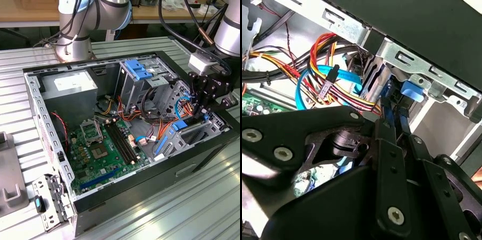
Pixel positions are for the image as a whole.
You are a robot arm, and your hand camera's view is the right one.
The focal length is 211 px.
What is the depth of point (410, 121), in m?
0.17
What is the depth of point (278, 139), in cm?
7.2
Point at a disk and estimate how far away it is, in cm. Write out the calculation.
Location: (410, 90)
Edges: (402, 85), (423, 97)
Size in the image = √((423 - 402)² + (97 - 85)²) = 24 px
Real size ≈ 1.8 cm
Distance from the camera = focal length · real size / size in the image = 211 · 1.8 / 24 = 15.8 cm
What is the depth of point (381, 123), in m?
0.12
